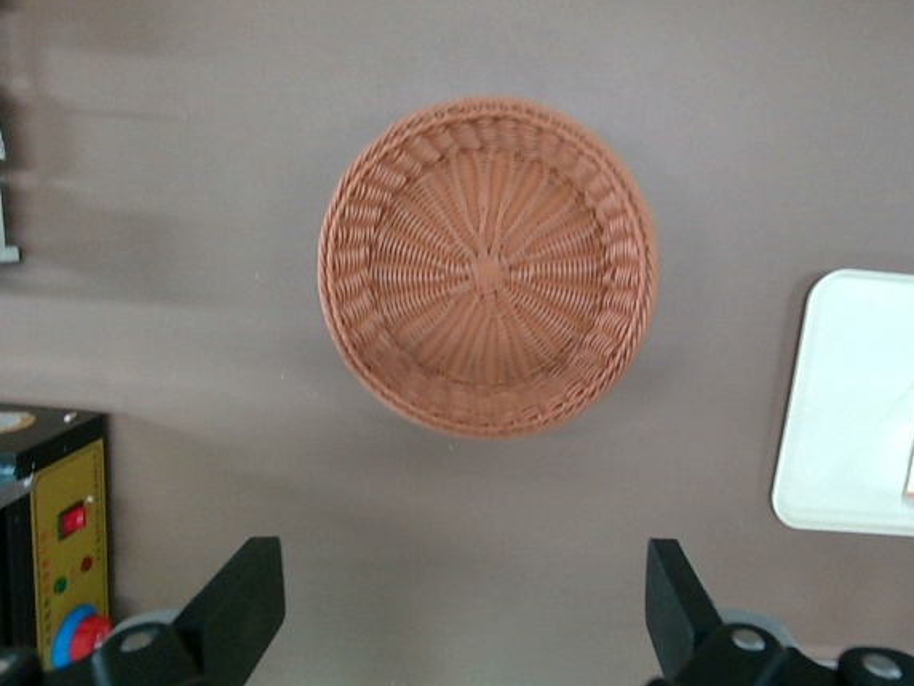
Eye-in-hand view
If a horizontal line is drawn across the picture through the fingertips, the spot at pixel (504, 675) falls below it.
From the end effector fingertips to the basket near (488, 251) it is 43.8 centimeters.
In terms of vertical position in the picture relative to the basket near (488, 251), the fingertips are further down.
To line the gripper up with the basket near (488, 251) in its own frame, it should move 1.1 centimeters to the left and 7.2 centimeters up.
